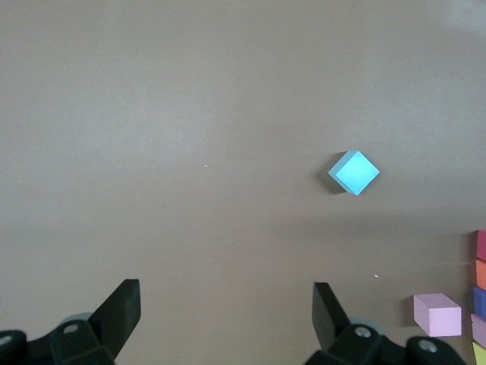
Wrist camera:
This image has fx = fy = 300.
Prompt: Width across the light blue block, please. I need it in centimeters.
Response: It's about 7.1 centimetres across.

Prompt: camera to the light blue block distance pls
I need it in centimeters.
Response: 55.1 centimetres.

